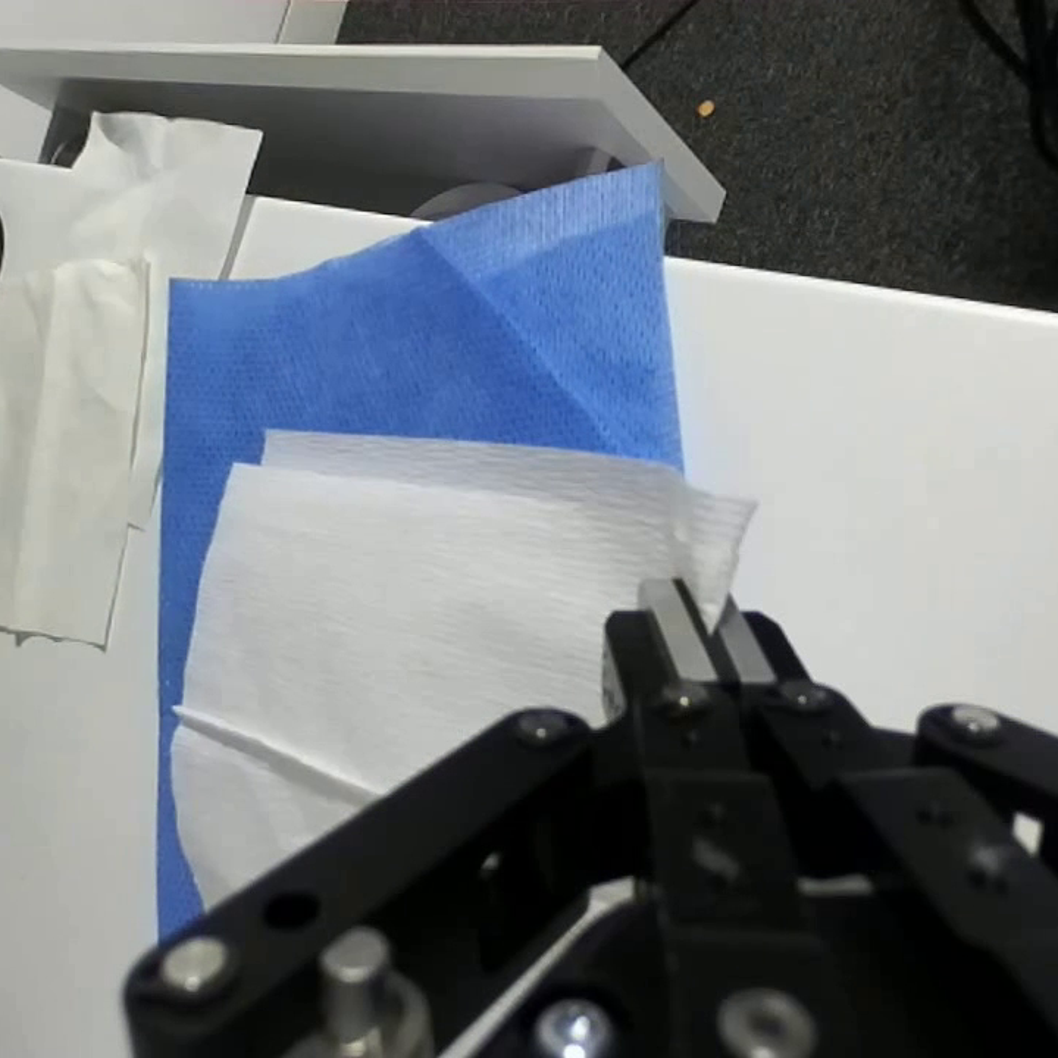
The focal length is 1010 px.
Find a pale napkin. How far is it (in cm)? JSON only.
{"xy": [56, 347], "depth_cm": 52.0}
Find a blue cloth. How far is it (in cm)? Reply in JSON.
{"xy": [475, 332], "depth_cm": 36.1}
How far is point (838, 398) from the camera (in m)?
0.302
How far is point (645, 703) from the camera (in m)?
0.126
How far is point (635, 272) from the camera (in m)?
0.342
